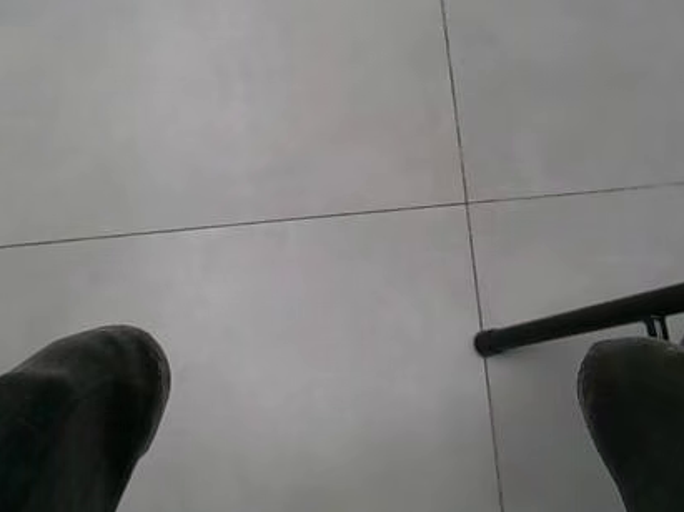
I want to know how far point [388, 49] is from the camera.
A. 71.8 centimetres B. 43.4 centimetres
A. 71.8 centimetres
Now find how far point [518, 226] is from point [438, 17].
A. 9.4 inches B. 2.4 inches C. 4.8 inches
A. 9.4 inches
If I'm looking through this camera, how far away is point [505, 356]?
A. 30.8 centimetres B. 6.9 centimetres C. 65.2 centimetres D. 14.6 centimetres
C. 65.2 centimetres
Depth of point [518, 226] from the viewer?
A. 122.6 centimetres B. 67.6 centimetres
B. 67.6 centimetres
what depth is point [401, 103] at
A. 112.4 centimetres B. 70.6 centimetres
B. 70.6 centimetres
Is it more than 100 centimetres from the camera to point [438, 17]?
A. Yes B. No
B. No
